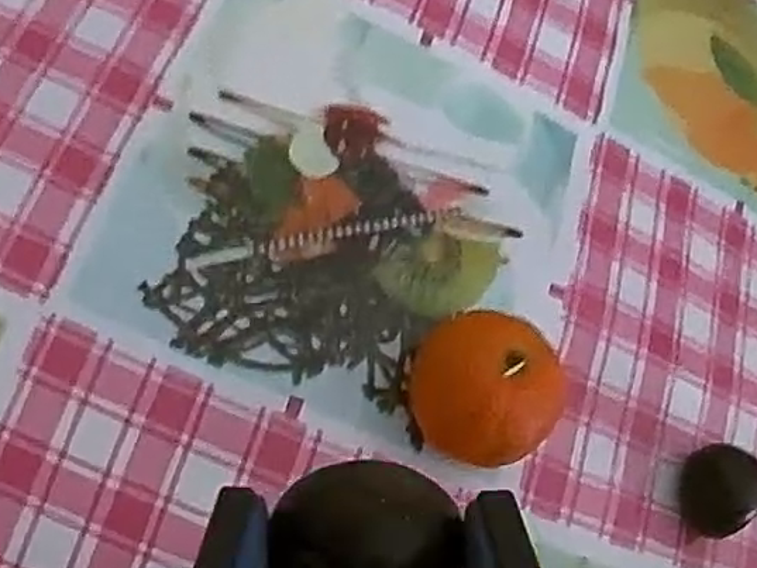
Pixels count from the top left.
the small orange at <484, 371> width, estimated: 0.036 m
3D distance between the small orange at <484, 371> and the green fruit at <437, 275>: 0.044 m
